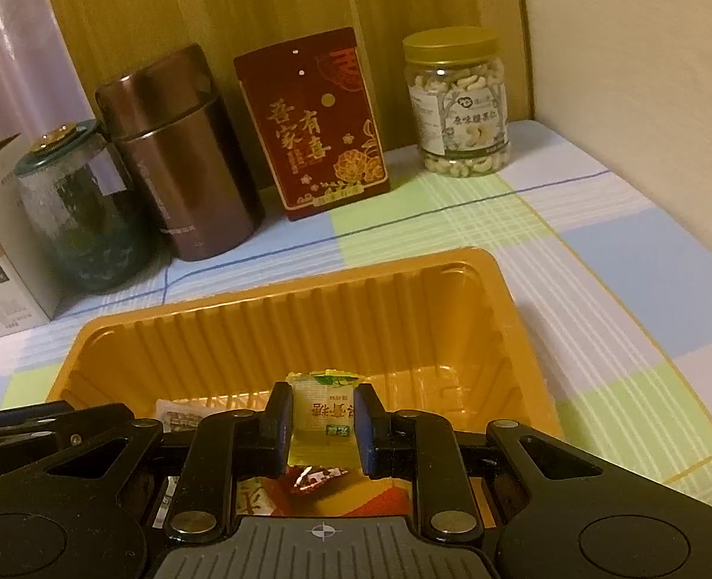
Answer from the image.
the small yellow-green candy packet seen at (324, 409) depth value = 0.126 m
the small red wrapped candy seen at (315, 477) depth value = 0.207 m
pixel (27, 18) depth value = 0.843 m
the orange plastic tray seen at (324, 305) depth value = 0.247 m
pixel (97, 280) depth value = 0.388 m
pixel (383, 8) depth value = 0.396 m
